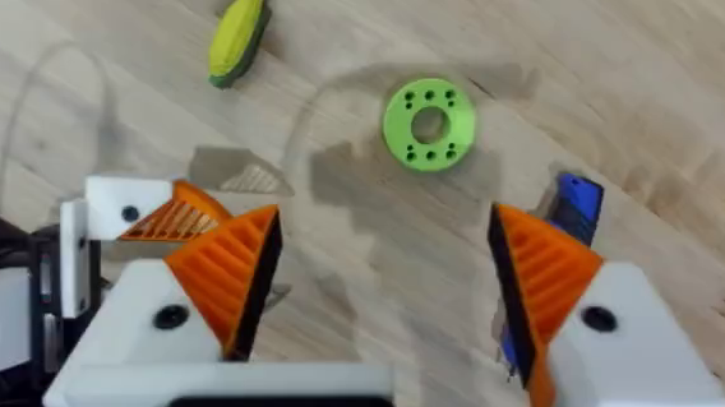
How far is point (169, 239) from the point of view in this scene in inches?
11.87

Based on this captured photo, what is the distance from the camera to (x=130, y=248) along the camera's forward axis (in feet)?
1.597

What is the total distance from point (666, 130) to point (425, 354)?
0.340 metres

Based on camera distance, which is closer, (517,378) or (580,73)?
(580,73)

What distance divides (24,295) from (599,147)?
0.488 meters

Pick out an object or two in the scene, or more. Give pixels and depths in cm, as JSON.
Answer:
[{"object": "vegetable", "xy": [236, 36], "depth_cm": 41.1}]

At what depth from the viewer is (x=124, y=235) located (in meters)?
0.296

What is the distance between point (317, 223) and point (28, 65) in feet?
1.021

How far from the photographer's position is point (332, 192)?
0.473 meters

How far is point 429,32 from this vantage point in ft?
1.440

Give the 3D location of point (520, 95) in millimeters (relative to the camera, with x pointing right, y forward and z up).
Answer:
(155, 452, 107)

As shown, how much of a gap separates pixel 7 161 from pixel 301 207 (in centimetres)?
29.2

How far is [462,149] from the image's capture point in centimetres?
44.3

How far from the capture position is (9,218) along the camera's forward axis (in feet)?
1.569

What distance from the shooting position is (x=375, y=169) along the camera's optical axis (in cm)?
46.8

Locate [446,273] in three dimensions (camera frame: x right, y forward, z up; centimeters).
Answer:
(8.8, 49.3, -7.4)

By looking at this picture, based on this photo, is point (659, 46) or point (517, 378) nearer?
point (659, 46)

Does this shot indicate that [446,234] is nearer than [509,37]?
No
